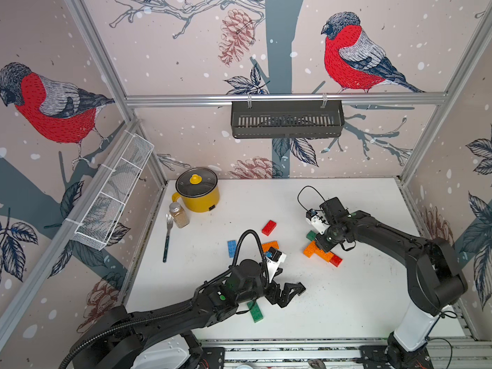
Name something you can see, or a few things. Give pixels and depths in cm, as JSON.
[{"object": "red lego brick", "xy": [269, 227], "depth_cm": 103.4}]
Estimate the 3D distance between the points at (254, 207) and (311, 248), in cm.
31.4
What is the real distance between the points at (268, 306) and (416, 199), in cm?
84.4
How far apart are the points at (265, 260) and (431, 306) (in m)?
0.380
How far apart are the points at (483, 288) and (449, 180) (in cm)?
37.8
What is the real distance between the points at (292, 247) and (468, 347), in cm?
62.7
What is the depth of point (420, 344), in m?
0.626
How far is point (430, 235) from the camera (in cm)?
107.8
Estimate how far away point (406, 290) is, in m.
0.531
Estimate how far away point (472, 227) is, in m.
0.819
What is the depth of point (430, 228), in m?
1.075
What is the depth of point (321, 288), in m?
0.893
